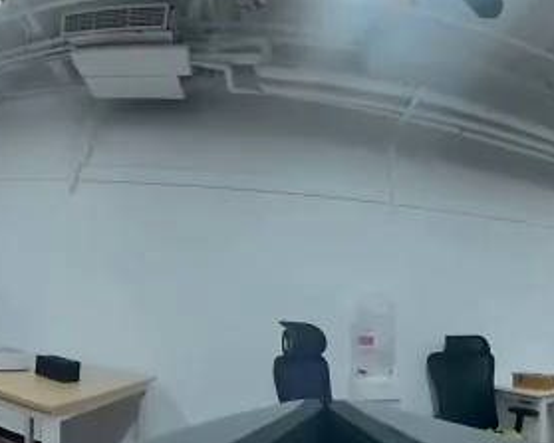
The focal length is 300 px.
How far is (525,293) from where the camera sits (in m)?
1.934

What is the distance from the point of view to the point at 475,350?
1.631m

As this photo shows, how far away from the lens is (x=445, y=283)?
2.006 meters

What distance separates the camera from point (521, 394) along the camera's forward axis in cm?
127.4

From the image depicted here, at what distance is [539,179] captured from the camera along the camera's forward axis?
2.366 meters

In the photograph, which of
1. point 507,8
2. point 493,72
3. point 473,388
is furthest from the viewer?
point 493,72

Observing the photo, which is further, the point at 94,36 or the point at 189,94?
the point at 189,94

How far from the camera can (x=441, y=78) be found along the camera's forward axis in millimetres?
2513

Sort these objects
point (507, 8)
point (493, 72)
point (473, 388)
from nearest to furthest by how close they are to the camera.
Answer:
point (473, 388), point (507, 8), point (493, 72)

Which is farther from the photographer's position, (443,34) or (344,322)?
(443,34)

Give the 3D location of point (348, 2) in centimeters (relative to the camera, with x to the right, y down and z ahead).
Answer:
(50.6, -177.5, 210.4)

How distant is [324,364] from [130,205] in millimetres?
1896

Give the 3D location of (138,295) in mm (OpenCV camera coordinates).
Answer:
(-1005, 506, 2064)

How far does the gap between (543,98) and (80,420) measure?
508.8cm

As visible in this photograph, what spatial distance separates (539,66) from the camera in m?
2.173

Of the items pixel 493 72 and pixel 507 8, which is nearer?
pixel 507 8

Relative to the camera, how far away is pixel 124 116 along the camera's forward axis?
8.799ft

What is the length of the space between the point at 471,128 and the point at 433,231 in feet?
2.965

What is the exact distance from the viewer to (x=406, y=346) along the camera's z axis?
1844mm

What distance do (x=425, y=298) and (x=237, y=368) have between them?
1435mm

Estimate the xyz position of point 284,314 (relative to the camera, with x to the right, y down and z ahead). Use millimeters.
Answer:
(44, 637, 1984)

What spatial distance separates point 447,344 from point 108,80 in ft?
10.787

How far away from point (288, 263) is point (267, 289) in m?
0.241
